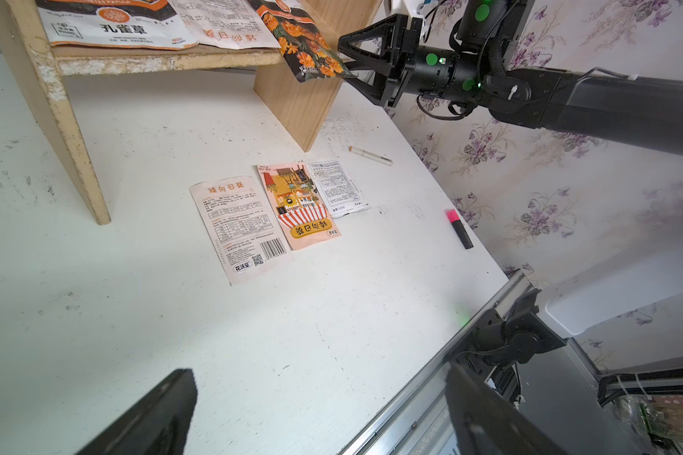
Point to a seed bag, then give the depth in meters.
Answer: 304,44, 0.352m
